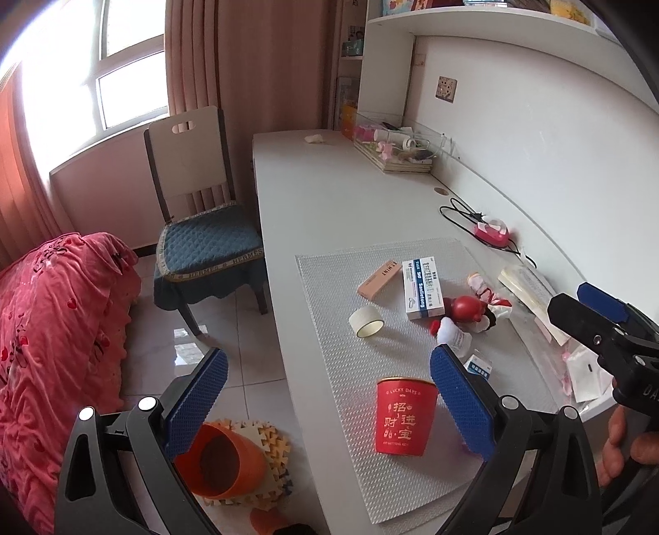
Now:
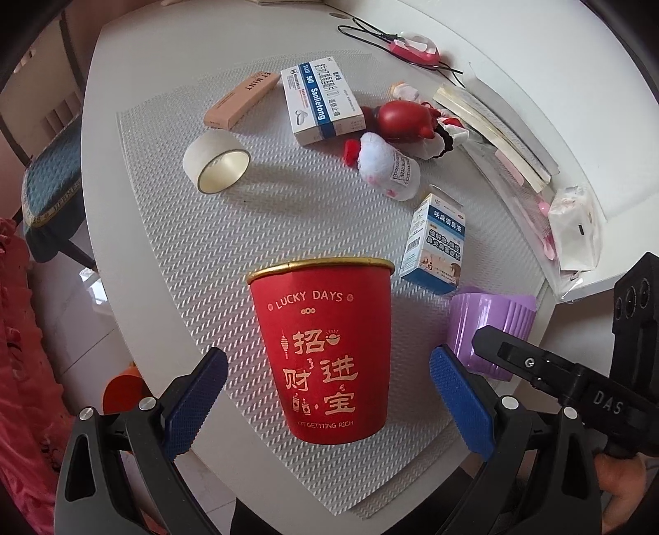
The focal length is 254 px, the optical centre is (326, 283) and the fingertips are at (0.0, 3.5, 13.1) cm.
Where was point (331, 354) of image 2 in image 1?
[407, 413]
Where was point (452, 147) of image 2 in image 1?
[495, 323]
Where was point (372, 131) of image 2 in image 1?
[448, 316]
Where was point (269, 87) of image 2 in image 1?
[395, 273]
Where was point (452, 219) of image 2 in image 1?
[483, 369]
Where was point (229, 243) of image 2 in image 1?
[365, 365]
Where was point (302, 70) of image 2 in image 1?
[415, 265]
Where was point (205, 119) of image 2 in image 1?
[359, 289]
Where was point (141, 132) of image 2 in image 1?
[316, 281]
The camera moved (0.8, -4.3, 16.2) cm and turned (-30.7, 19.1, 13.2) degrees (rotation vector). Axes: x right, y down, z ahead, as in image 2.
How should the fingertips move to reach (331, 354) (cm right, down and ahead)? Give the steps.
Match in image 1: (407, 413)
Lens distortion: too large to triangulate
Depth by eye ≈ 9.5 cm
Right of the camera = (x − centre x) × depth / focal length = (331 − 326) × 9.5 / 254 = 0.2 cm
Down from the camera = (y − centre y) × depth / focal length = (354 − 283) × 9.5 / 254 = 2.7 cm
Offset = (right, down, depth) − fingertips = (0.2, 2.7, 9.5) − (0.0, 3.5, 13.1) = (0.2, -0.8, -3.6) cm
Between the fingers? maybe
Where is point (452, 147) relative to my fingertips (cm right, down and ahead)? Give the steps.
Match in image 1: (495, 323)
Lens distortion: too large to triangulate
Depth by eye ≈ 19.1 cm
Right of the camera ≈ 11.8 cm
Down from the camera ≈ -12.7 cm
Offset = (right, down, depth) − fingertips = (11.8, -12.7, 19.1) − (0.0, 3.5, 13.1) = (11.8, -16.2, 6.0) cm
Between the fingers? no
